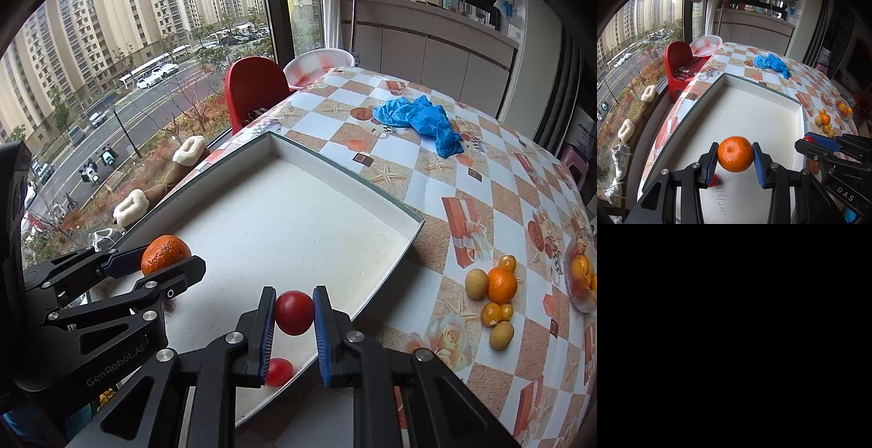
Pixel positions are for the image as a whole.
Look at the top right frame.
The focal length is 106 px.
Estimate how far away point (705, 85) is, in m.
0.254
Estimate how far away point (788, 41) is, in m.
1.133
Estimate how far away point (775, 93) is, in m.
0.233
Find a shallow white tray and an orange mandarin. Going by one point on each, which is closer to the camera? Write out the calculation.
Shallow white tray: at (800, 120), depth: about 20.3 cm
Orange mandarin: at (735, 153), depth: about 9.4 cm
Depths: 9.4 < 20.3
Closer: orange mandarin
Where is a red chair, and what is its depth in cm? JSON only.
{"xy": [674, 58], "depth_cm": 63.0}
